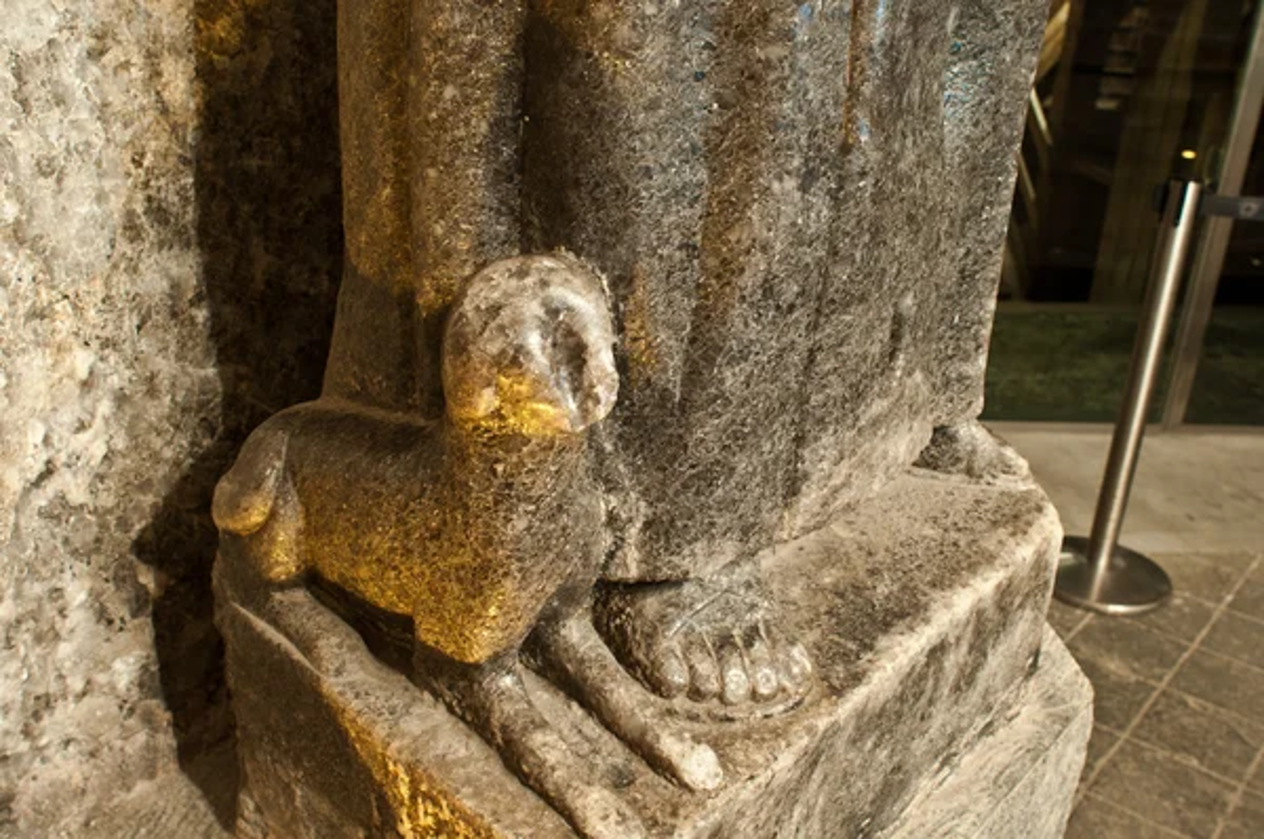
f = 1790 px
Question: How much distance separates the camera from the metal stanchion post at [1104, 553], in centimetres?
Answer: 445.1

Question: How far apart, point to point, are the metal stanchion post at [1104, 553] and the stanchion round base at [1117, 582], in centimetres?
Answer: 9.2

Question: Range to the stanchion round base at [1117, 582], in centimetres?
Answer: 439.0

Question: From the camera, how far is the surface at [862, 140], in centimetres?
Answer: 229.4

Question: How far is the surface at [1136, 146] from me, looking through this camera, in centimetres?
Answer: 566.7

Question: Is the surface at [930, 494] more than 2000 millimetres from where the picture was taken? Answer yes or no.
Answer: Yes

